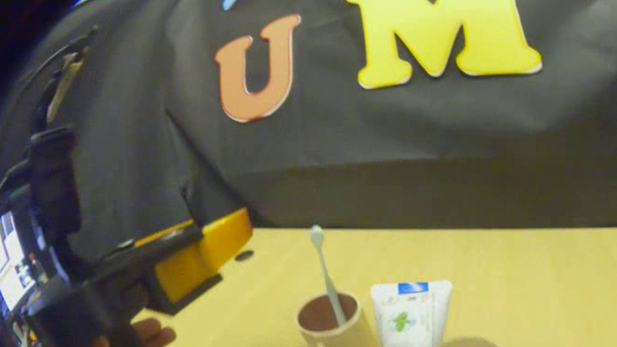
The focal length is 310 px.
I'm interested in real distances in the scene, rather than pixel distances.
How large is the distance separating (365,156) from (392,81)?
19.2 centimetres

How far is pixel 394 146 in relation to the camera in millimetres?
613

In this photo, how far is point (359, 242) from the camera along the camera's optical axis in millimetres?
650

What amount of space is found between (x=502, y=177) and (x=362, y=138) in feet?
0.990

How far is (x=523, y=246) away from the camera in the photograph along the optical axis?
43.2 cm

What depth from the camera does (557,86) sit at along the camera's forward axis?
1.334 ft

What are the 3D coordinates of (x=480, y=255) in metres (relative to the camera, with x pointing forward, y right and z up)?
(0.449, 0.296, -0.153)

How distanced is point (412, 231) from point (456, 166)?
7.46 inches

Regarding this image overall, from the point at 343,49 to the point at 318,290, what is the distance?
22.68 inches

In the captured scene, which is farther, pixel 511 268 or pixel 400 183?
pixel 400 183

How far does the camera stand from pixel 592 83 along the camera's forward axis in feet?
1.184

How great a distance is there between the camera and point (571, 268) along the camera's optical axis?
321mm

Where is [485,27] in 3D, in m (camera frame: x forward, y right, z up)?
(0.466, 0.290, 0.350)

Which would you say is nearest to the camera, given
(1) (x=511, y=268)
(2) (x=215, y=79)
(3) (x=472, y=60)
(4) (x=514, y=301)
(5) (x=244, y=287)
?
(4) (x=514, y=301)

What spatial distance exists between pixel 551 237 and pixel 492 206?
0.459 feet

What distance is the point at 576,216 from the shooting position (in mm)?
422

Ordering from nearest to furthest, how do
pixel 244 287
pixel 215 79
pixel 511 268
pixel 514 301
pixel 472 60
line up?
pixel 514 301
pixel 511 268
pixel 472 60
pixel 244 287
pixel 215 79

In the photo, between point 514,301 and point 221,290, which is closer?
point 514,301

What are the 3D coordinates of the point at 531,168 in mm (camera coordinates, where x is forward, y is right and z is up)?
(464, 403, 34)

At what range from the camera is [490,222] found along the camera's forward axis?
531mm

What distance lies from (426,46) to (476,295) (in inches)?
20.95

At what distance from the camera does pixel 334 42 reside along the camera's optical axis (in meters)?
0.666

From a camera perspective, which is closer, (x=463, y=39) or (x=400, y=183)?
(x=463, y=39)
